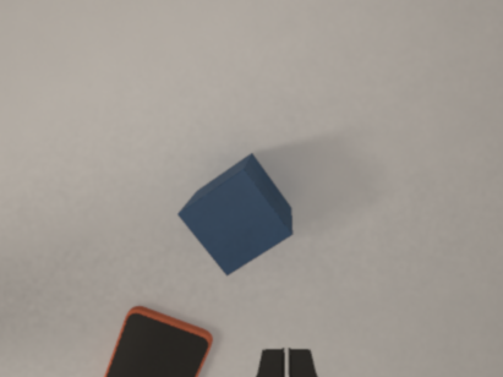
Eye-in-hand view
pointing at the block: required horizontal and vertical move Left 27 mm, then up 12 mm.
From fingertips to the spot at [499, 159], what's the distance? Approximately 212 mm.
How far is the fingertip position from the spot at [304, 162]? Approximately 153 mm.
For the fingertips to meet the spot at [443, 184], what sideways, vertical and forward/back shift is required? Right 112 mm, then up 19 mm, then forward 148 mm.
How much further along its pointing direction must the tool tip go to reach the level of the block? Approximately 100 mm.
